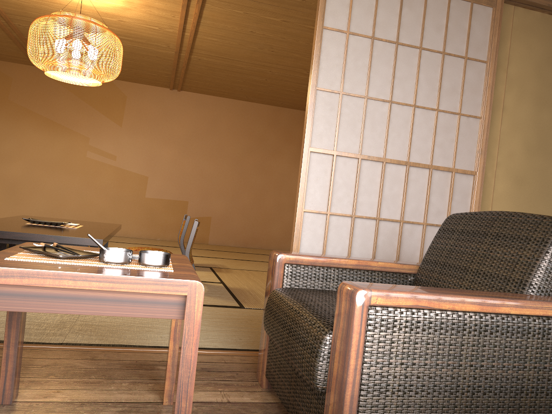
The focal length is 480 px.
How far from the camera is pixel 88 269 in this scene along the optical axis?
3.70 feet

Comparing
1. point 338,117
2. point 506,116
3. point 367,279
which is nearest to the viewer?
point 367,279

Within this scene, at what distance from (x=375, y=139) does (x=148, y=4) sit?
2.74 m

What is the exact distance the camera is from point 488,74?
2517 millimetres

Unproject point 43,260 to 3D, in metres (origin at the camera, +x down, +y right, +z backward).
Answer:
(0.11, -0.58, -1.20)

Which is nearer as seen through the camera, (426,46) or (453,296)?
(453,296)

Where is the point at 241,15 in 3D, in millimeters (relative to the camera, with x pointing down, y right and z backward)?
(-1912, -326, -4553)

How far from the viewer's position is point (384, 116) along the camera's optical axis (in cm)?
325

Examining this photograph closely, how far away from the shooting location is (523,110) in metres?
2.64

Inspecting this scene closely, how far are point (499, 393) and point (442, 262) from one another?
668 mm

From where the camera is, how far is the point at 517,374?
123cm

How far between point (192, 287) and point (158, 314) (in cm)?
11

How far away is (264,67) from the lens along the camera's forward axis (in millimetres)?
6105

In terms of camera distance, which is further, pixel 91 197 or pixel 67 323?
pixel 91 197

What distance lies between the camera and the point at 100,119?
7.62 metres

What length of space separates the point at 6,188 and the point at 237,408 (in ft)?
23.1

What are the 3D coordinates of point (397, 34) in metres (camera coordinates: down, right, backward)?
(-0.91, 0.61, -2.39)

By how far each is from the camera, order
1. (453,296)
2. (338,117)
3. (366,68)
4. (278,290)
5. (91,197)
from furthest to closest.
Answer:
(91,197) → (366,68) → (338,117) → (278,290) → (453,296)

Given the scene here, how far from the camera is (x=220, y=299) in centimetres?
349

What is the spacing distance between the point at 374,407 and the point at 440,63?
10.9ft

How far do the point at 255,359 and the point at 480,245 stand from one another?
43.7 inches

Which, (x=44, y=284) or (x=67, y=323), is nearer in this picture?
(x=44, y=284)

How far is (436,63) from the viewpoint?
12.5 feet
